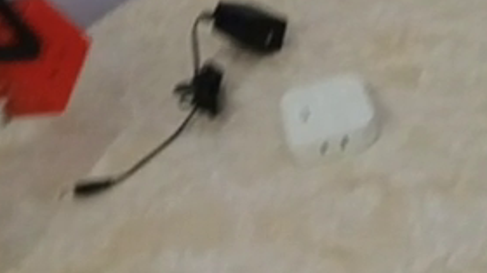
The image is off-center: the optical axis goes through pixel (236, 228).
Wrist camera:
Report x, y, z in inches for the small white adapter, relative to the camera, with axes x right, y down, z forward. (2.3, -2.5, 21.2)
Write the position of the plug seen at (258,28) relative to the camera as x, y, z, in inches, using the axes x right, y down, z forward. (0.6, -5.7, 25.2)
